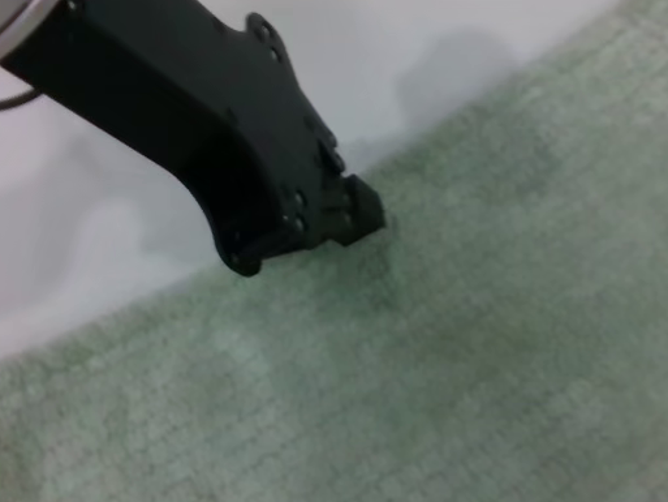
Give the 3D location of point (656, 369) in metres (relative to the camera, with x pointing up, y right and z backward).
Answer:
(-0.041, 0.111, -0.267)

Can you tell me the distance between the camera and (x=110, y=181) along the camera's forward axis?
1.075ft

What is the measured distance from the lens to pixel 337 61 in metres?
0.348

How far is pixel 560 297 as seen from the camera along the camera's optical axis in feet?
0.928

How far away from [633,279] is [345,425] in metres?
0.117

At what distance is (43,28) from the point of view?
6.48 inches

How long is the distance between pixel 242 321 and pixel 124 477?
0.066 m

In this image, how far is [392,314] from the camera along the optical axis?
0.936 ft

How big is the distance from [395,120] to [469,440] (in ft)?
0.450

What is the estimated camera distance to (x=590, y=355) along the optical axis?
0.271m

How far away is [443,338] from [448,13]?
0.157 m

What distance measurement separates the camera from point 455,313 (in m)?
0.283

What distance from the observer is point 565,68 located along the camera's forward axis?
0.334 meters

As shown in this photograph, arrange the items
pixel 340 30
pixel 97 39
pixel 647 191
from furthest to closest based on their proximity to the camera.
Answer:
pixel 340 30
pixel 647 191
pixel 97 39

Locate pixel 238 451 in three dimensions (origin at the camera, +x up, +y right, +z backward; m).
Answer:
(-0.068, -0.032, -0.267)

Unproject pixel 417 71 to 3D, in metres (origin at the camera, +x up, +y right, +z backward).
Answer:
(0.077, 0.036, -0.341)

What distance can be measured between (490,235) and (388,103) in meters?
0.076

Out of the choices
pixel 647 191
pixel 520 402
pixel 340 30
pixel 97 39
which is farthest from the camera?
pixel 340 30

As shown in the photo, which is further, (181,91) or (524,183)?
(524,183)

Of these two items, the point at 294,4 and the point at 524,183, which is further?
the point at 294,4

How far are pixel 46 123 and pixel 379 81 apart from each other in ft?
0.470

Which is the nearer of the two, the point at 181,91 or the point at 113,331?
the point at 181,91

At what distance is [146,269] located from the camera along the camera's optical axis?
306 mm
